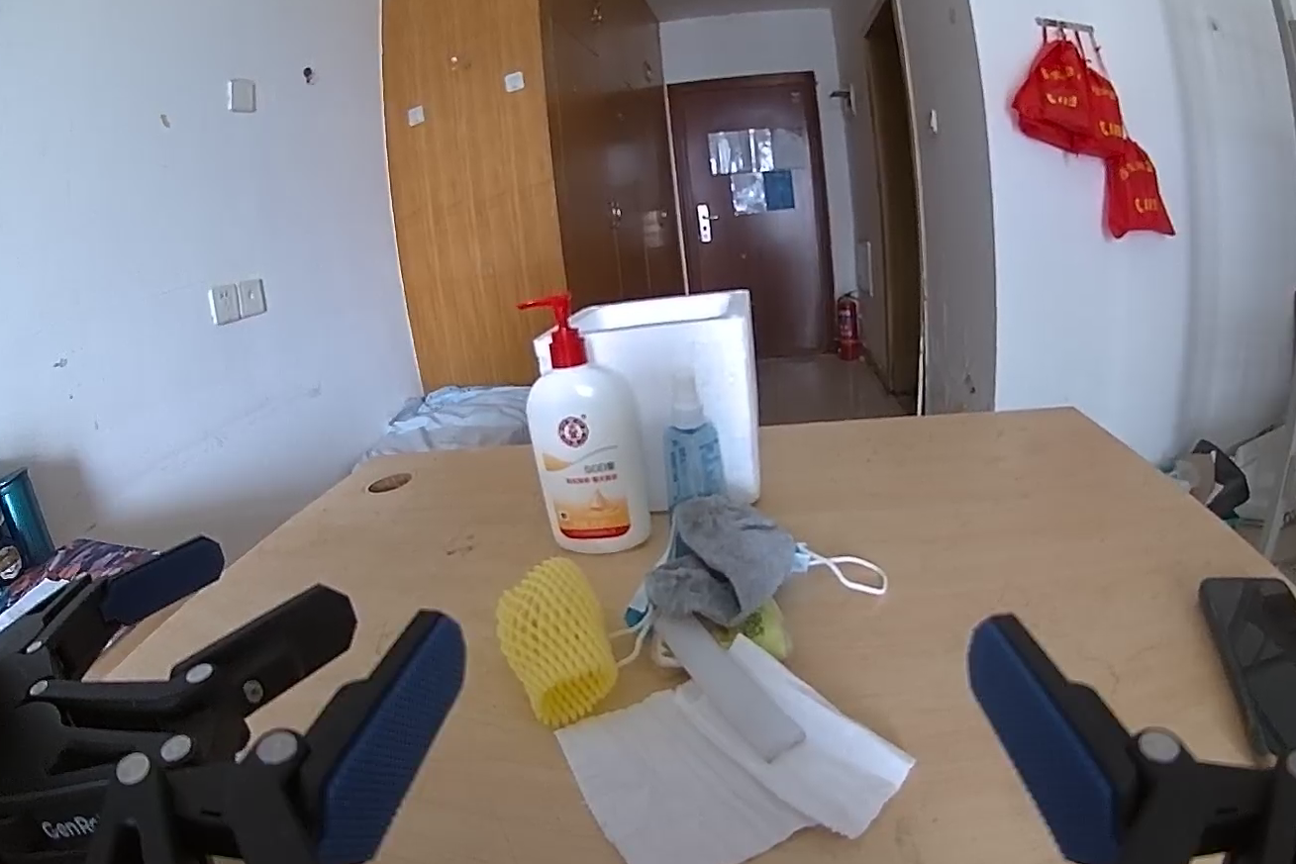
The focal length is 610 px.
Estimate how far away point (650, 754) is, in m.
0.27
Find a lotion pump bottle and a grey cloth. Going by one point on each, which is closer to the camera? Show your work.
Lotion pump bottle: pixel (581, 452), depth ≈ 43.3 cm
Grey cloth: pixel (723, 565), depth ≈ 34.2 cm
Comparison: 34.2 < 43.3
Closer to the camera: grey cloth
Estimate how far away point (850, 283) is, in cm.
409.9
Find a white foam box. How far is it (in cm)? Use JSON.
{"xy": [688, 382], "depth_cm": 44.9}
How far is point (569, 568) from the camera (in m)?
0.37
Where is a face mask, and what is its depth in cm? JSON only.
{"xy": [839, 565], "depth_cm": 41.4}
